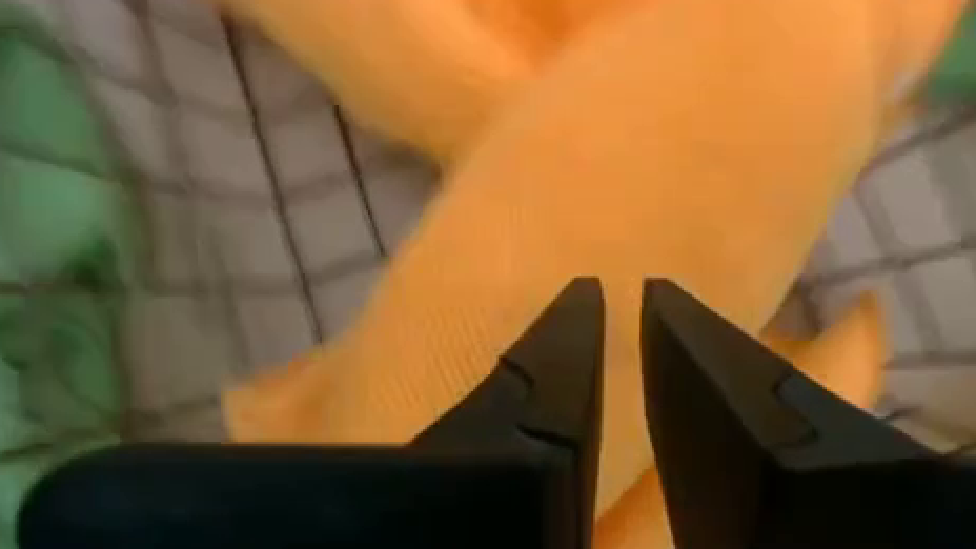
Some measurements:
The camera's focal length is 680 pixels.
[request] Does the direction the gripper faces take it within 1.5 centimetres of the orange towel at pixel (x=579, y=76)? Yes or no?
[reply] no
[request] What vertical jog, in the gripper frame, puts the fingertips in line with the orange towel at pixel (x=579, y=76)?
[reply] 2.7 centimetres up
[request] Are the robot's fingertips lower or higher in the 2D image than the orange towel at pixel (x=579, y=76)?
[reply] lower
